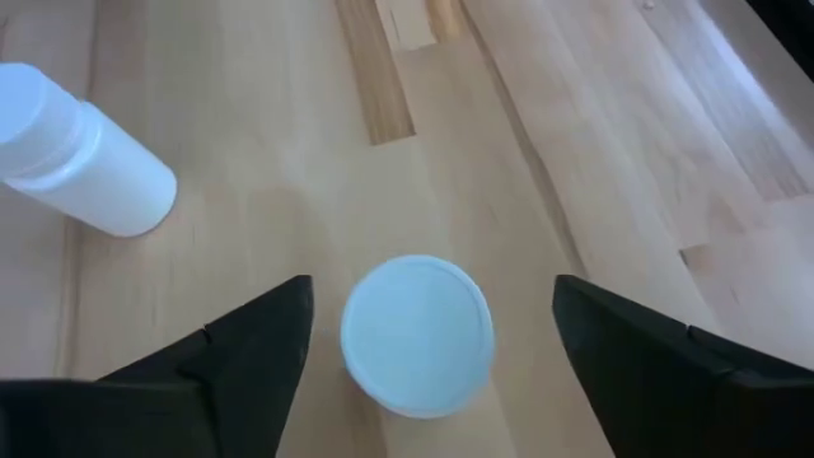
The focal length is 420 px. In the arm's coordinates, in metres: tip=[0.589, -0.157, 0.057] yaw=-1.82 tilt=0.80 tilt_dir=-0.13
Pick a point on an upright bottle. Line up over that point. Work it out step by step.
Upright bottle: at (417, 333)
Spot straight below the gripper: (443, 299)
Gap right in the picture ≈ -0.007 m
Gap up in the picture ≈ -0.011 m
Picture right, in the arm's axes = (cos(yaw), sin(yaw)) = (cos(-1.82), sin(-1.82)) = (-0.247, -0.969)
Picture up, in the arm's axes = (-sin(yaw), cos(yaw)) = (0.969, -0.247)
Move = gap right × picture right + gap up × picture up = -0.007 × (-0.247, -0.969) + (-0.011) × (0.969, -0.247) = (-0.009, 0.009) m
New position = tip + move = (0.589, -0.157) + (-0.009, 0.009) = (0.580, -0.148) m
Length of the move = √((-0.009)² + 0.009²) = 0.013 m
Lined up before moving (within 0.02 m)? 0.013 < 0.02, so yes
